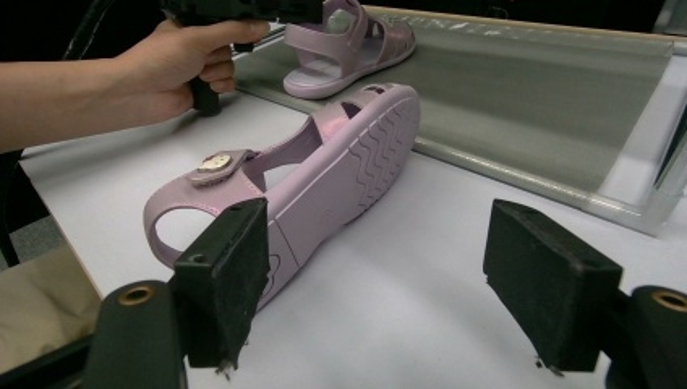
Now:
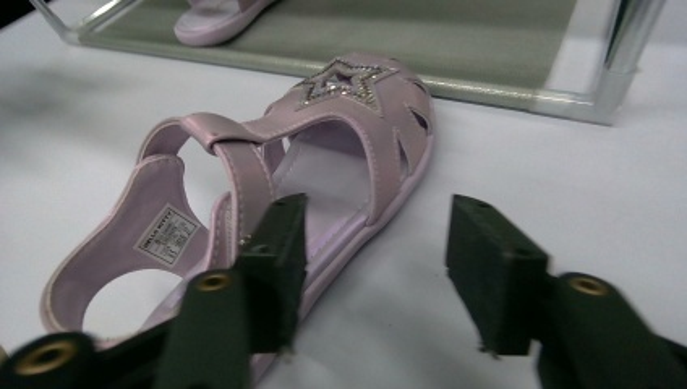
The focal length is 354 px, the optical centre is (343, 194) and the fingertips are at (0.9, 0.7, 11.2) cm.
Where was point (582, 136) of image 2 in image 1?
[627, 240]
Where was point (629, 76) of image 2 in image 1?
[675, 199]
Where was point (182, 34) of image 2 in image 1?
[289, 86]
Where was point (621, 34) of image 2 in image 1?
[670, 164]
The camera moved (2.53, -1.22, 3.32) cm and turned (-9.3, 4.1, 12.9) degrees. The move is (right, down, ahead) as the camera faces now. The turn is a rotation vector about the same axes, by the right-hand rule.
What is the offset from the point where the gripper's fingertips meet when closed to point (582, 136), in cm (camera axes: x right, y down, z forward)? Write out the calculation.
Match in image 1: (627, 240)
Lens distortion: small
Corrected for the turn = (627, 240) rotated by (9.3, -4.1, -12.9) degrees = (586, 123)
Parallax in y = 123 − 136 = -13 px
Pixels from centre = 123 − 194 = -71 px
Depth = (focal length × move down − pixels from centre × move ahead) ÷ parallax = (354 × (-1.22) − (-71) × 3.32) ÷ (-13) = (-431.88 − (-235.72)) ÷ (-13) = -196.16 ÷ (-13) = 15.1 cm
Right of the camera = (x − centre x) × depth ÷ focal length = (582 − 343) × 15.1 ÷ 354 = 10.2 cm
Down from the camera = (y − centre y) × depth ÷ focal length = (136 − 194) × 15.1 ÷ 354 = -2.5 cm
From the fingertips = (right, down, depth) − fingertips = (10.2, -2.5, 15.1) − (0.9, 0.7, 11.2) = (9.3, -3.2, 3.9) cm
Is that point where the fingertips would close? no
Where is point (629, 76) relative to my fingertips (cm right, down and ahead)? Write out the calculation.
Match in image 1: (675, 199)
Lens distortion: small
Corrected for the turn = (675, 199) rotated by (9.3, -4.1, -12.9) degrees = (625, 74)
Parallax in x = 625 − 629 = -4 px, too small to triangulate
Estimated depth ≈ 13.9 cm
Right of the camera ≈ 11.4 cm
Down from the camera ≈ -4.7 cm
From the fingertips = (right, down, depth) − fingertips = (11.4, -4.7, 13.9) − (0.9, 0.7, 11.2) = (10.5, -5.4, 2.7) cm
Is that point where the fingertips would close? no
